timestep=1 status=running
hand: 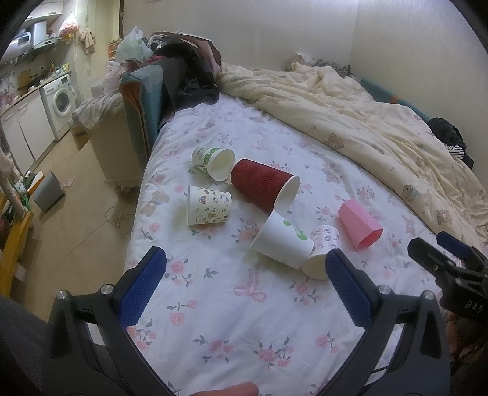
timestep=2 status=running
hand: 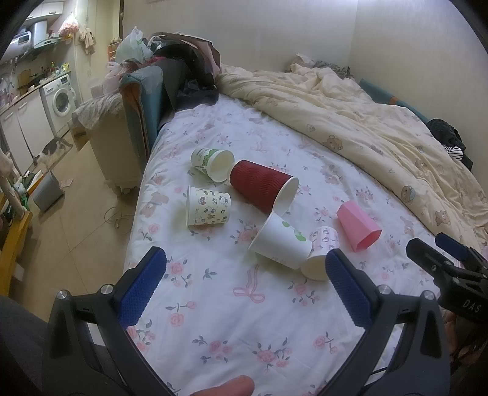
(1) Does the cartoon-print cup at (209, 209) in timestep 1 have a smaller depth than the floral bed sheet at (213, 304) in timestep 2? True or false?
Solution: false
